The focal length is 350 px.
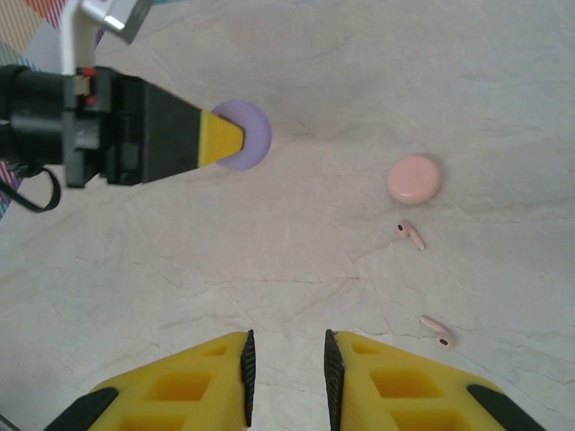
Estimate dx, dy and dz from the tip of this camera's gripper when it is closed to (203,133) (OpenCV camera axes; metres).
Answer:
(-0.050, -0.086, 0.121)

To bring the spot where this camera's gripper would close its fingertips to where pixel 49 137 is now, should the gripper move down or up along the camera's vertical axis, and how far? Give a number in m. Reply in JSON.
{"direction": "up", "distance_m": 0.081}

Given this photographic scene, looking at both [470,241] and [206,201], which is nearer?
[470,241]

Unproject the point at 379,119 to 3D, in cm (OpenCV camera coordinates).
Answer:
(10.8, -10.9, 39.6)

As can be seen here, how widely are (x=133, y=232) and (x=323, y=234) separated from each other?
267 mm

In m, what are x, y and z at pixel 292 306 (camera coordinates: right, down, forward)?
(0.009, 0.090, 0.354)

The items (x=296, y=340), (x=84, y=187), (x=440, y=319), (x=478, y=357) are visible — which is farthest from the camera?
(x=296, y=340)

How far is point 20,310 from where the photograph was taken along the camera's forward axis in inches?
19.84

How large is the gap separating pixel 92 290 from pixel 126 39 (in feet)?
1.201

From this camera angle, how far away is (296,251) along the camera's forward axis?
37.5 cm

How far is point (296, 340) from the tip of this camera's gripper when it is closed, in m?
0.261

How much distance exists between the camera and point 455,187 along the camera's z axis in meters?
0.336

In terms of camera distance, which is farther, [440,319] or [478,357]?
[440,319]

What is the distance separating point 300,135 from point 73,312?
377mm

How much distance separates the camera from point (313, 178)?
0.400 m

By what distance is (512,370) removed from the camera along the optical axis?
0.883ft

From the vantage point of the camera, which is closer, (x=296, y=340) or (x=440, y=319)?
(x=440, y=319)

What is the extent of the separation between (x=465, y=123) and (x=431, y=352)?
0.741 ft

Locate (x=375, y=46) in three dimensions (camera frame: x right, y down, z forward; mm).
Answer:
(115, -213, 438)

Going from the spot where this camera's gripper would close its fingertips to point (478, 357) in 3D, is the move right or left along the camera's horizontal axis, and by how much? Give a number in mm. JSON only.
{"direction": "right", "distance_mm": 155}

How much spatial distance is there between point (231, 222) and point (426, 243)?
0.711ft

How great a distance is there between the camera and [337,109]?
423mm

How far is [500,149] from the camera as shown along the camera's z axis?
1.094 ft

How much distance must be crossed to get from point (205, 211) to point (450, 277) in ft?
0.936

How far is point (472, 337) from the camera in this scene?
0.287m

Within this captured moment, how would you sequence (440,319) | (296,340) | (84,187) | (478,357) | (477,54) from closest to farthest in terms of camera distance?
(84,187), (478,357), (440,319), (296,340), (477,54)

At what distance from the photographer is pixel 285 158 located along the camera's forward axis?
0.426m
